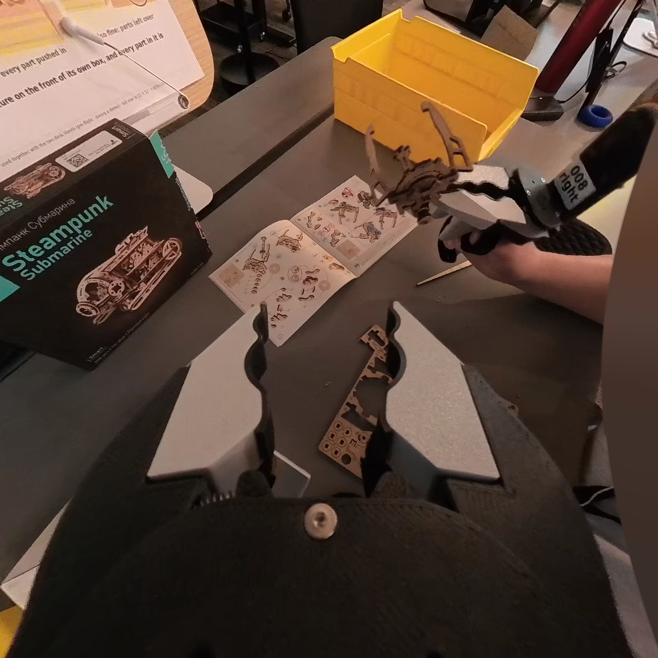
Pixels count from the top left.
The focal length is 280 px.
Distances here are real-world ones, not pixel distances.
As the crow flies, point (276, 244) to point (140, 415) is 33.8 cm.
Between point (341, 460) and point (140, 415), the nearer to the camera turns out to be point (140, 415).
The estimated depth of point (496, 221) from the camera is 24.5 cm.
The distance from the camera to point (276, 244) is 38.2 cm.
